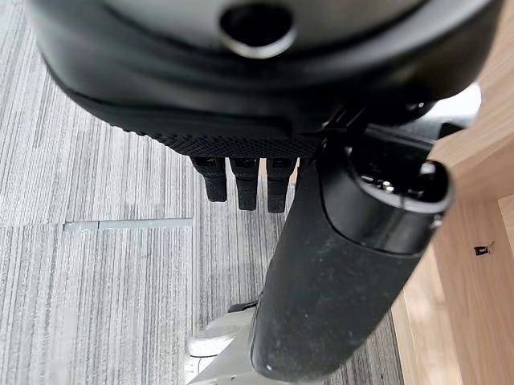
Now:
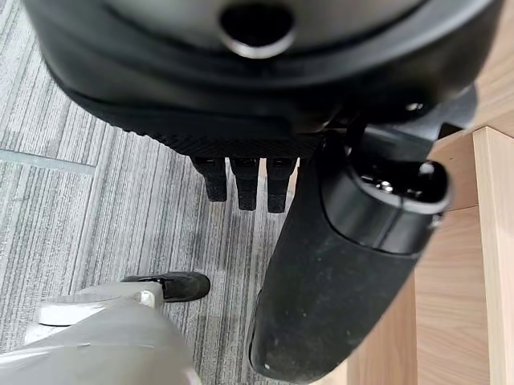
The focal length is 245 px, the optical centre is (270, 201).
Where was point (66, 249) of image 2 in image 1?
[184, 289]
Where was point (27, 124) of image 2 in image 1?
[139, 197]
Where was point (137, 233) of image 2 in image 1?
[233, 266]
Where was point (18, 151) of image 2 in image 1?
[136, 219]
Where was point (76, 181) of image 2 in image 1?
[181, 233]
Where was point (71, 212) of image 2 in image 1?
[182, 259]
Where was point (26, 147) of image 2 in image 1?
[141, 215]
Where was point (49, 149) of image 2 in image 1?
[158, 212]
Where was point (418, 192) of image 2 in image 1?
on the gripper
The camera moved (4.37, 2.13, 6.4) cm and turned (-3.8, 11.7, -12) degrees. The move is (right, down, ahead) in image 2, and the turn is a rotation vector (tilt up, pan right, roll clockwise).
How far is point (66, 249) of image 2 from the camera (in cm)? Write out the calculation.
Same point in image 1: (184, 289)
Lens distortion: small
With the camera's turn undone = (184, 289) rotated by (3.8, -11.7, 12) degrees = (108, 253)
Disparity in x = 108 - 66 = 42 px
Pixels from centre = 108 - 270 = -162 px
Depth = (focal length · move right - pixels from centre · move ahead) / disparity = (245 · 4.37 - (-162) · 6.4) / 42 = (1070.65 - (-1036.8)) / 42 = 2107.45 / 42 = 50.2 cm
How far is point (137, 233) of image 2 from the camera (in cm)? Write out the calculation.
Same point in image 1: (233, 266)
Lens distortion: small
With the camera's turn undone = (233, 266) rotated by (3.8, -11.7, 12) degrees = (169, 237)
Disparity in x = 169 - 137 = 32 px
Pixels from centre = 169 - 270 = -101 px
Depth = (focal length · move right - pixels from centre · move ahead) / disparity = (245 · 4.37 - (-101) · 6.4) / 32 = (1070.65 - (-646.4)) / 32 = 1717.05 / 32 = 53.7 cm
